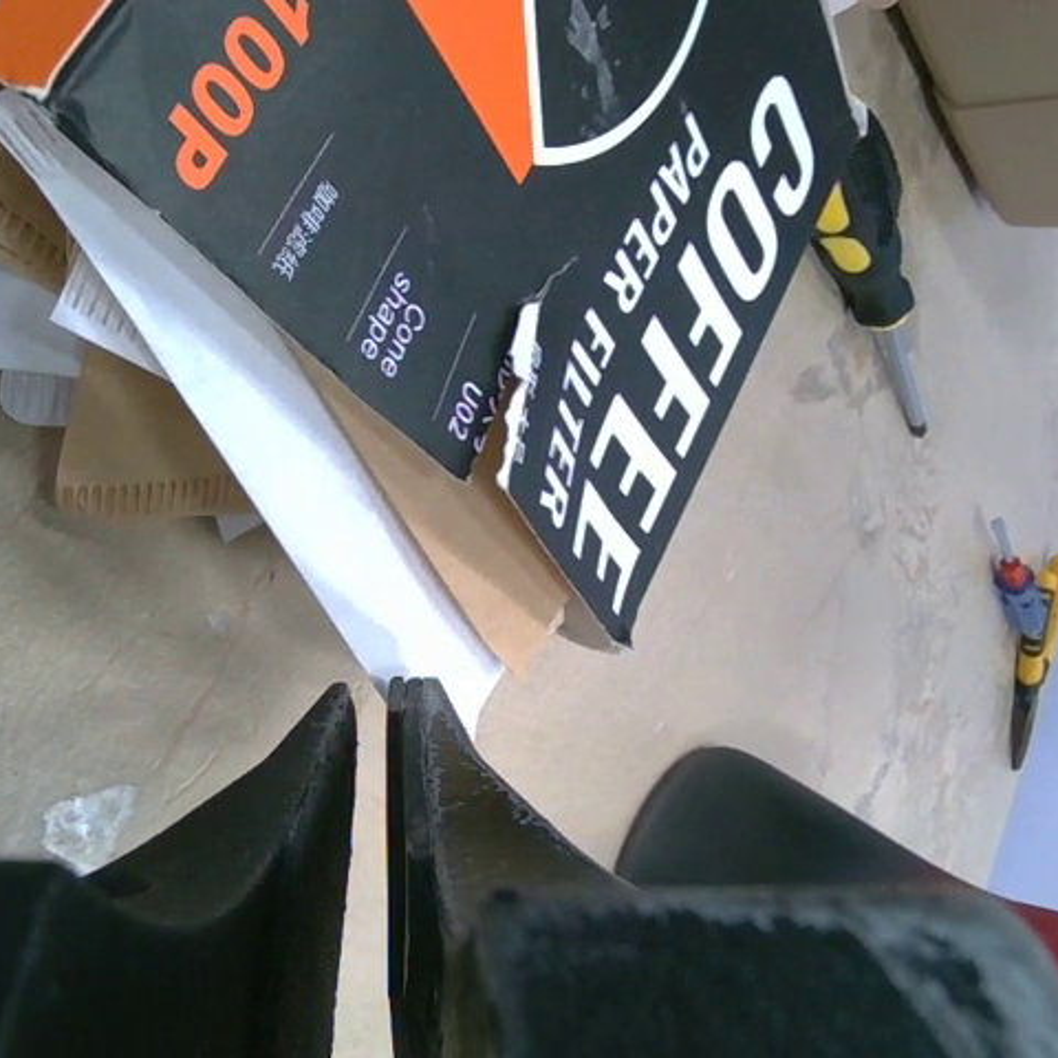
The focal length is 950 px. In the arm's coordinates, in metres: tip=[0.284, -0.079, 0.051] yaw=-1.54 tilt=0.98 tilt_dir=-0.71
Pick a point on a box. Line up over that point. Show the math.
Box: at (472, 181)
Spot straight below the gripper: (230, 635)
Offset right in the image ≈ 0.002 m
Offset up in the image ≈ 0.075 m
Image right, in the arm's axes = (cos(yaw), sin(yaw)) = (cos(-1.54), sin(-1.54)) = (0.031, -1.000)
Image up, in the arm's axes = (-sin(yaw), cos(yaw)) = (1.000, 0.031)
Move = offset right · image right + offset up · image up = 0.002 · (0.031, -1.000) + 0.075 · (1.000, 0.031) = (0.075, 0.000) m
New position = tip + move = (0.284, -0.079) + (0.075, 0.000) = (0.359, -0.079) m
Distance to move = √(0.075² + 0.000²) = 0.075 m
Lined up before the move (within 0.02 m)? 0.075 ≥ 0.02, so no
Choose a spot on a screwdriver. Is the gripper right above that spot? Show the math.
Screwdriver: at (860, 243)
Spot straight below the gripper: (230, 635)
Offset right in the image ≈ 0.214 m
Offset up in the image ≈ 0.087 m
Image right, in the arm's axes = (cos(yaw), sin(yaw)) = (cos(-1.54), sin(-1.54)) = (0.031, -1.000)
Image up, in the arm's axes = (-sin(yaw), cos(yaw)) = (1.000, 0.031)
Move = offset right · image right + offset up · image up = 0.214 · (0.031, -1.000) + 0.087 · (1.000, 0.031) = (0.094, -0.211) m
New position = tip + move = (0.284, -0.079) + (0.094, -0.211) = (0.378, -0.290) m
Distance to move = √(0.094² + (-0.211)²) = 0.231 m
Lined up (within 0.02 m)? 0.231 ≥ 0.02, so no
